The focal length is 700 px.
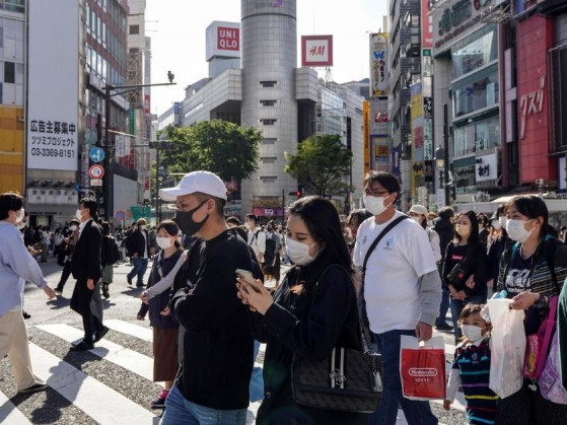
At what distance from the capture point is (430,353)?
15.1 feet

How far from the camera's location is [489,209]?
30.6 metres

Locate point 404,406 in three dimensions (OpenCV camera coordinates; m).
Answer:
(0.81, 1.29, 4.69)

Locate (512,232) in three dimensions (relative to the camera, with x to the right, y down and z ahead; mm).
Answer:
(1538, 136, 4696)

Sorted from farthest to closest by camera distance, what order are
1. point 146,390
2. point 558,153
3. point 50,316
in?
point 558,153 > point 50,316 > point 146,390

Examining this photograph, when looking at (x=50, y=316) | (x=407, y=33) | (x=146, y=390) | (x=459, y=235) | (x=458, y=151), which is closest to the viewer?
(x=146, y=390)

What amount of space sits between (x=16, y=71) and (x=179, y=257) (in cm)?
4295

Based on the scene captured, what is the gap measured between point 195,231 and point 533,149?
37614mm

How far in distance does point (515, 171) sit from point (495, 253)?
3378 centimetres

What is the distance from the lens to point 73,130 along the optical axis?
4747 cm

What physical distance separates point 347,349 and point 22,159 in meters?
46.2

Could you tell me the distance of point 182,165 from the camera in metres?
61.9

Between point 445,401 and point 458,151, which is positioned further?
point 458,151

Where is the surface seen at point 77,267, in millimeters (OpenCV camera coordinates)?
(-2737, 728, 9394)

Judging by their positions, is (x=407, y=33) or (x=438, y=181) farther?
(x=407, y=33)

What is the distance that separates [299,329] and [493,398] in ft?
6.61

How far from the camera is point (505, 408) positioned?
4.24m

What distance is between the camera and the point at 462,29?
154 ft

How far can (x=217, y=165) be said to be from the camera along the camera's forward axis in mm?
62596

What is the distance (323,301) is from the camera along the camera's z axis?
311 cm

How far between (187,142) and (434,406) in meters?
57.7

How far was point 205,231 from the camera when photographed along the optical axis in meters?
3.72

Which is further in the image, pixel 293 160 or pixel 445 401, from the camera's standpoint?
pixel 293 160
